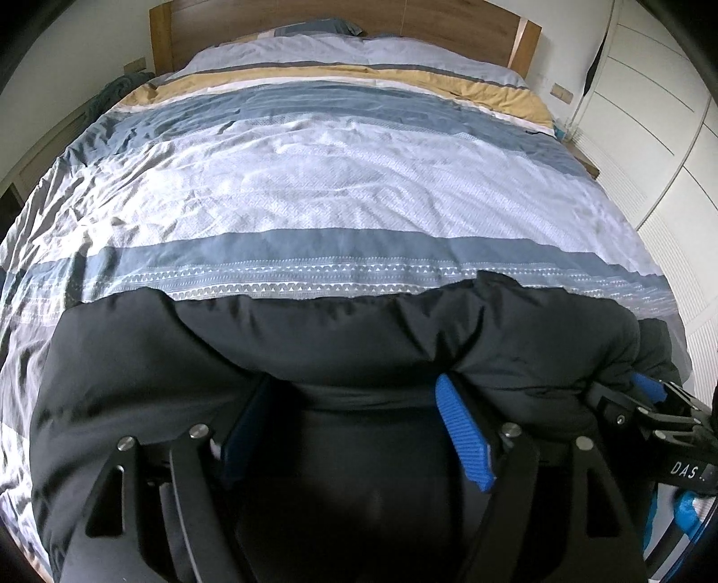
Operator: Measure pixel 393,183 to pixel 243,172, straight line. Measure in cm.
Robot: 20.8
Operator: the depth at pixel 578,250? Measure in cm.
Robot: 31.8
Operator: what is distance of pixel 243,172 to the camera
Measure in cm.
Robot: 33.2
